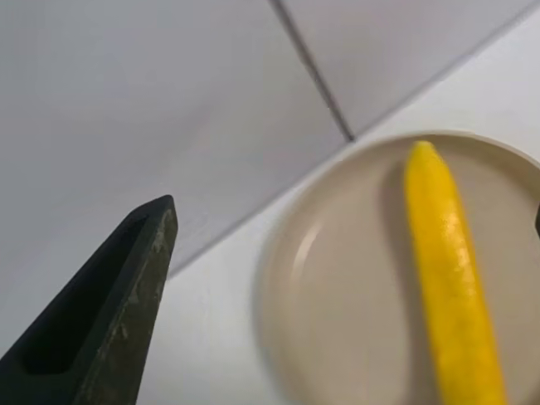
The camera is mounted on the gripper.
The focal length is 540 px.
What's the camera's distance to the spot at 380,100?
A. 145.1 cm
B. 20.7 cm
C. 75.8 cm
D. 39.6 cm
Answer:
D. 39.6 cm
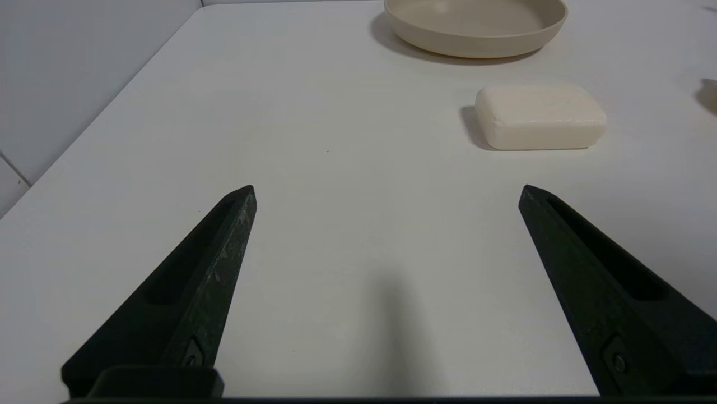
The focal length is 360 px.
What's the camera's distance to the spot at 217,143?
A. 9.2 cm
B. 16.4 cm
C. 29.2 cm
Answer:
C. 29.2 cm
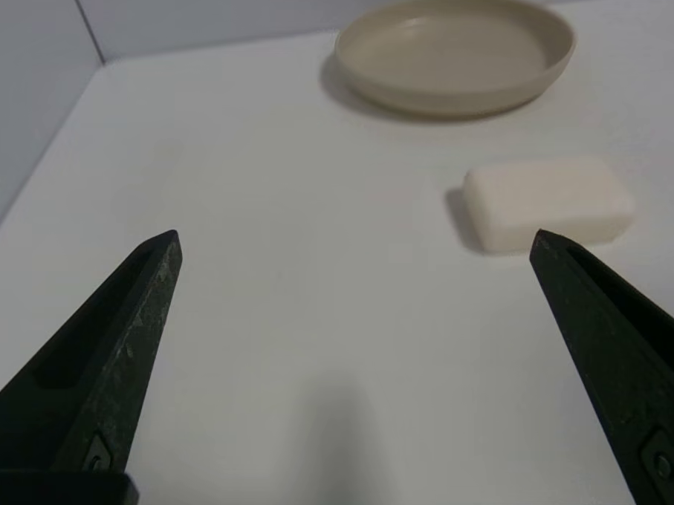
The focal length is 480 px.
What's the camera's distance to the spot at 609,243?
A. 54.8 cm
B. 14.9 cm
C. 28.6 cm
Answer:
C. 28.6 cm
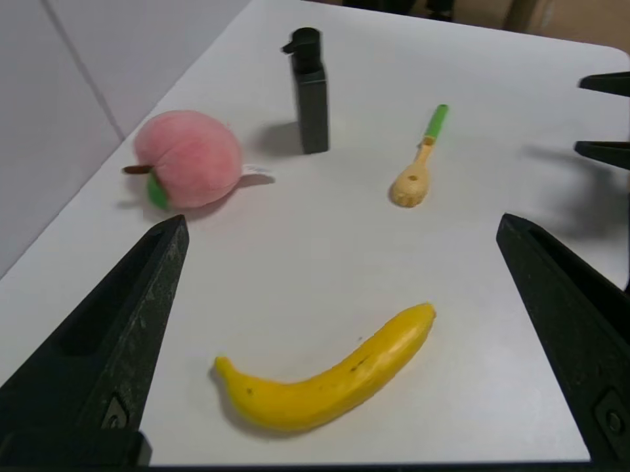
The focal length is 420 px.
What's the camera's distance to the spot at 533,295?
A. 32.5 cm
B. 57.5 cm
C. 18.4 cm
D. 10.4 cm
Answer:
D. 10.4 cm
